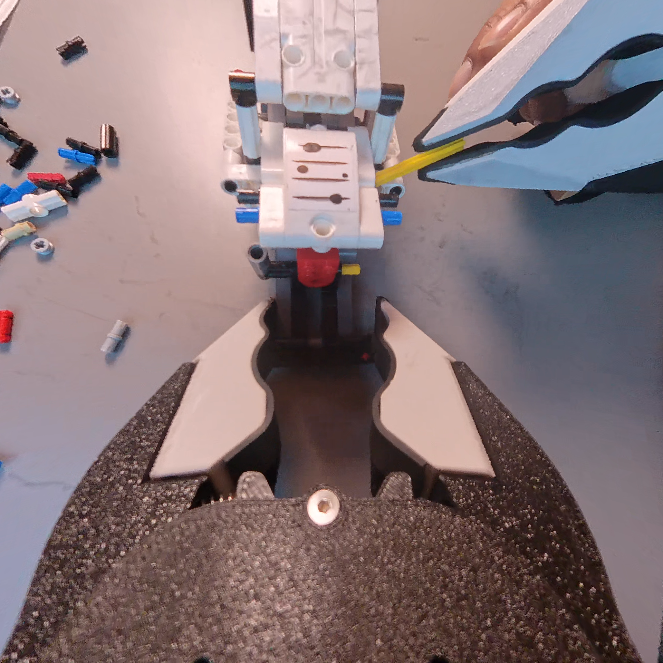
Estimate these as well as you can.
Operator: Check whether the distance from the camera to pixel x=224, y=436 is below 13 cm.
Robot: Yes
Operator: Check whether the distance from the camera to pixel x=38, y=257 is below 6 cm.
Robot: No
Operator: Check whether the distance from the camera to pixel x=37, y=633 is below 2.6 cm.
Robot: No
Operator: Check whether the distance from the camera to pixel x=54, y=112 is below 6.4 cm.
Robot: No
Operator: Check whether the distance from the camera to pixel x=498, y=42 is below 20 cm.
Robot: Yes
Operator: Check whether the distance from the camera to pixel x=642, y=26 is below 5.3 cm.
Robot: No
